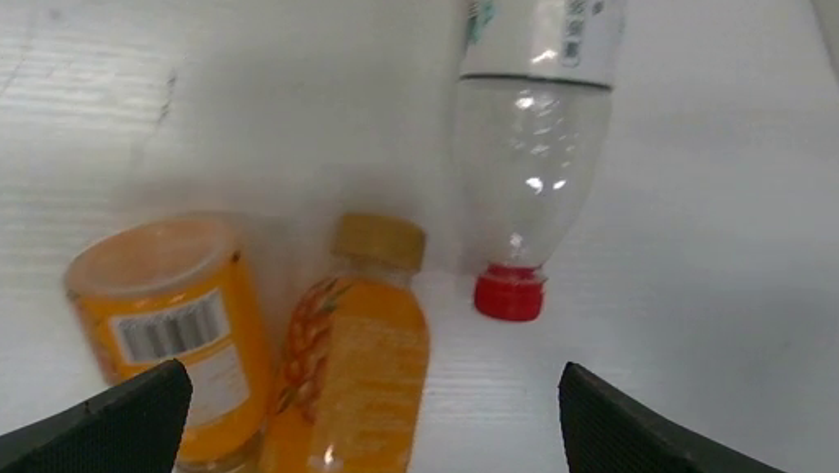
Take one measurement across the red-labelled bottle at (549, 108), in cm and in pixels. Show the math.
True size ≈ 6.0 cm
Edges: (458, 99), (608, 115)
Size in the image = √((608 - 458)² + (115 - 99)²) = 151 px
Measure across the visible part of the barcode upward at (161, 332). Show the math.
True size ≈ 3.5 cm
Edges: (120, 344), (225, 315)
Size in the image = √((225 - 120)² + (344 - 315)²) = 109 px
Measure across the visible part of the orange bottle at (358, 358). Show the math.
True size ≈ 5.8 cm
Edges: (285, 344), (426, 372)
Size in the image = √((426 - 285)² + (372 - 344)²) = 144 px
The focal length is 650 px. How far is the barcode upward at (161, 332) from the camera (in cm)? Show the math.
Distance from the camera = focal length · true size / size in the image = 650 · 3.5 / 109 = 20.9 cm
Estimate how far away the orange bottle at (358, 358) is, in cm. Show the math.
Distance from the camera = focal length · true size / size in the image = 650 · 5.8 / 144 = 26.2 cm
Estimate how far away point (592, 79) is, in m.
0.241
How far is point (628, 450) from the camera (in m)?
0.101
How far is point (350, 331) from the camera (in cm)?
24.9
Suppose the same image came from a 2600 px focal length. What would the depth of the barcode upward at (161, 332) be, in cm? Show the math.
Distance from the camera = focal length · true size / size in the image = 2600 · 3.5 / 109 = 83.5 cm
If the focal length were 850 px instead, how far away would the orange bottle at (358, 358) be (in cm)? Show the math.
Distance from the camera = focal length · true size / size in the image = 850 · 5.8 / 144 = 34.2 cm
